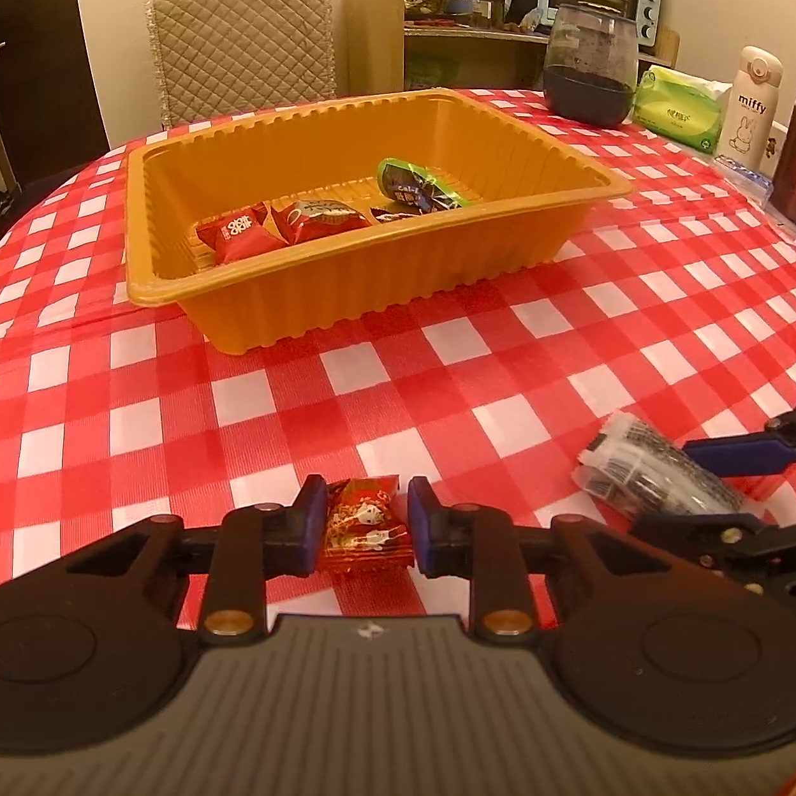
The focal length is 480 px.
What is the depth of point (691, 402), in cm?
21.0
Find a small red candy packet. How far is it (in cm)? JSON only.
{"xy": [238, 236], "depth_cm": 26.4}
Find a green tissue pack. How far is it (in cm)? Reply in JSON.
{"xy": [673, 103], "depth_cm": 50.6}
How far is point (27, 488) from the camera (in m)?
0.18
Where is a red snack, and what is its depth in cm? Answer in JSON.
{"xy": [305, 221], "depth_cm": 26.0}
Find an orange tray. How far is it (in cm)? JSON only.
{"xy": [291, 147], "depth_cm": 33.4}
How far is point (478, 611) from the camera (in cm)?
6.3
